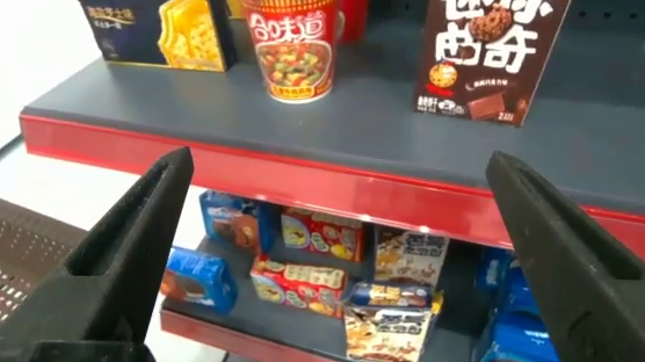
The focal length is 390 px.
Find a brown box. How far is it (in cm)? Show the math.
Position in the image: (490, 40)
Edges: (425, 30), (550, 48)
Apparent size = sqrt((550 - 425)^2 + (48 - 30)^2) = 126 px
True size ≈ 8.7 cm
Depth = focal length * true size / apparent size = 390 * 8.7 / 126 = 26.9 cm
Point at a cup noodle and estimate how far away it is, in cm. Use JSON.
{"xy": [290, 34], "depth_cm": 30.1}
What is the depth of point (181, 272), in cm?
57.5
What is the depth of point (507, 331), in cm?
46.0
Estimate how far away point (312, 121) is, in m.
0.33
